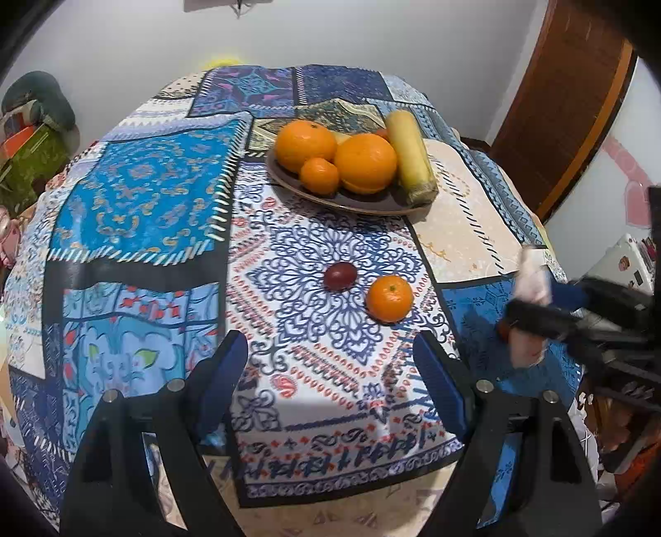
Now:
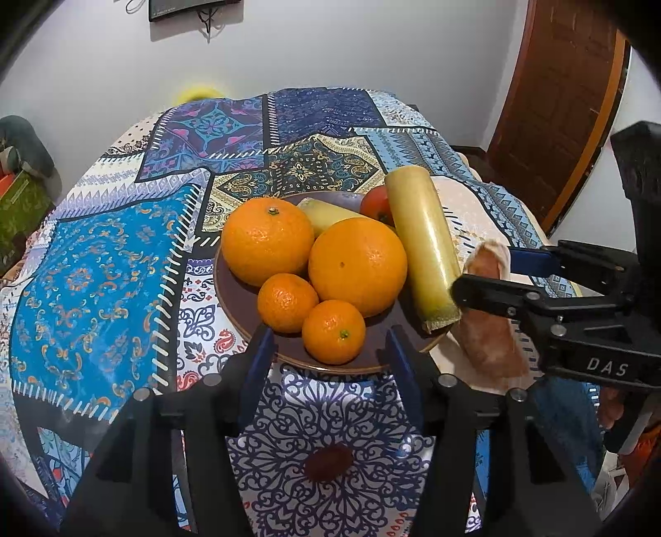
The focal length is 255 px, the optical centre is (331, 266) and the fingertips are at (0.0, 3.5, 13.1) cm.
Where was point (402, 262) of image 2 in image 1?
[394, 159]
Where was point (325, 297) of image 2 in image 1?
[344, 173]
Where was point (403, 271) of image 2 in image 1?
[394, 165]
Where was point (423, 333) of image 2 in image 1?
[407, 205]
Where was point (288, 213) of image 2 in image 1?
[322, 128]
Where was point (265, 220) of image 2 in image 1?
[308, 129]
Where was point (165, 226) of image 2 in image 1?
[221, 141]
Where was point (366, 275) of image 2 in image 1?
[371, 160]
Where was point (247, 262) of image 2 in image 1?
[294, 150]
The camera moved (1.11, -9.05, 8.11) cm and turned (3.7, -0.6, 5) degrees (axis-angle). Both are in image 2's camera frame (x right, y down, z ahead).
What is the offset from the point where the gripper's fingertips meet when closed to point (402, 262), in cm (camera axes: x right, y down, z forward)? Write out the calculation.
Same point in image 1: (394, 159)
Lens distortion: too large to triangulate
Depth ≈ 14.9 cm
Right of the camera ≈ 4.3 cm
Down from the camera ≈ -0.3 cm
From the fingertips = (right, down, depth) - fingertips = (4.3, -0.3, 14.9) - (0.0, 3.5, 13.1) = (4.3, -3.8, 1.8) cm
Is that point where the fingertips would close? no
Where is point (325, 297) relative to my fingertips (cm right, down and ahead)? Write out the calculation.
Same point in image 1: (344, 173)
Lens distortion: small
With the camera's turn undone = (344, 173) rotated by (-3.7, 0.6, -5) degrees = (339, 190)
Shift in y = 190 - 297 = -107 px
Pixels from centre = 190 - 266 = -76 px
Depth = (focal length · move down - pixels from centre · move ahead) / shift = (255 · (-9.05) - (-76) · 8.11) / (-107) = (-2307.75 - (-616.36)) / (-107) = -1691.39 / (-107) = 15.8 cm
Right of the camera = (x - centre x) · depth / focal length = (325 - 331) · 15.8 / 255 = -0.4 cm
Down from the camera = (y - centre y) · depth / focal length = (297 - 266) · 15.8 / 255 = 1.9 cm
From the fingertips = (right, down, depth) - fingertips = (-0.4, 1.9, 15.8) - (0.0, 3.5, 13.1) = (-0.4, -1.6, 2.7) cm
Is that point where the fingertips would close? no
